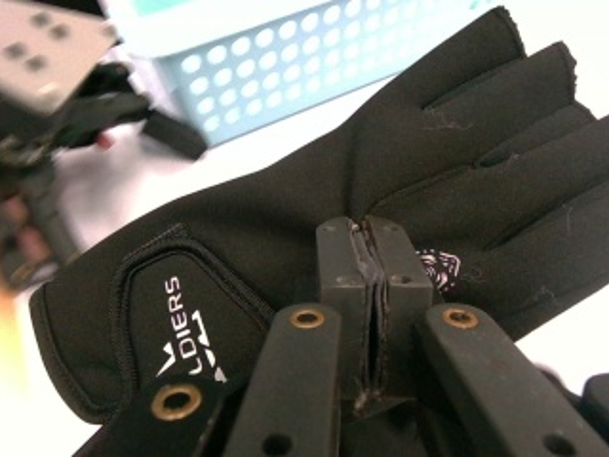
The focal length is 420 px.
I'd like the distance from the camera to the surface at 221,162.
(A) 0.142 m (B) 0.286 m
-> B
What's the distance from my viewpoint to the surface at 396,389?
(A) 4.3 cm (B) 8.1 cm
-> B
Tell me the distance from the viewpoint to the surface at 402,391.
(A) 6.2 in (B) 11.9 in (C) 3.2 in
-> C
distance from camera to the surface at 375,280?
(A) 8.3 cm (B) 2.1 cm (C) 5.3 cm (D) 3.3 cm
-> A
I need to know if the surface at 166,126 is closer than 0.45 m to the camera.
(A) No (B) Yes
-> B
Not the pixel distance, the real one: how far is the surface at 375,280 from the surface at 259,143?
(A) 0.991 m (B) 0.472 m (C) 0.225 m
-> C
